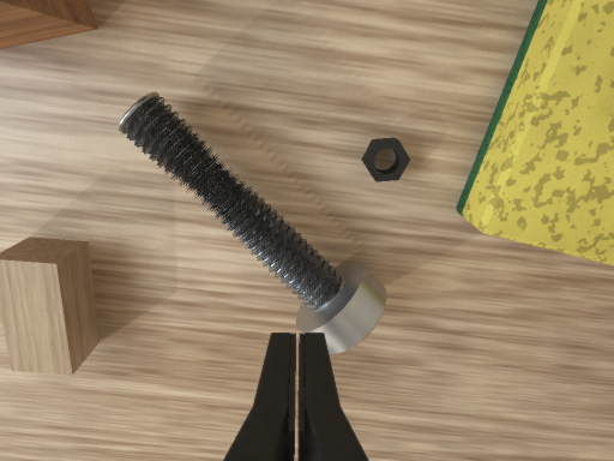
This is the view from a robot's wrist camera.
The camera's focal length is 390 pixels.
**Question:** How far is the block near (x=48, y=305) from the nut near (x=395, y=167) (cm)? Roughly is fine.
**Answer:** Straight line: 15 centimetres.

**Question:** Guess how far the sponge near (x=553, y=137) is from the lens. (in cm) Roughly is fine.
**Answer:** I'd estimate 13 centimetres.

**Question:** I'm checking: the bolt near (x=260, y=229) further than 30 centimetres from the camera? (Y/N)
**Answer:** N

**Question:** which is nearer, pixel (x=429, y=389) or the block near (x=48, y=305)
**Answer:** Closer: the block near (x=48, y=305)

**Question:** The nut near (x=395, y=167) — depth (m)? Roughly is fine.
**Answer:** Maybe 0.16 metres.

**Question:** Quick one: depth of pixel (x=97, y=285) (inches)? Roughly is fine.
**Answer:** Estimated at 7 inches.

